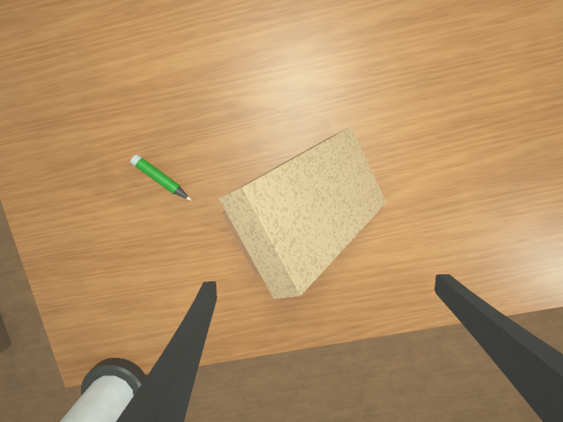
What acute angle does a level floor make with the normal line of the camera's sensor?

79 degrees

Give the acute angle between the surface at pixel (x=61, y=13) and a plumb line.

90 degrees

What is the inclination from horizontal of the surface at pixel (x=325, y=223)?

52 degrees

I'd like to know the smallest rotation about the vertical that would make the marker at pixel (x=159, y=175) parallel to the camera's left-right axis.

37 degrees

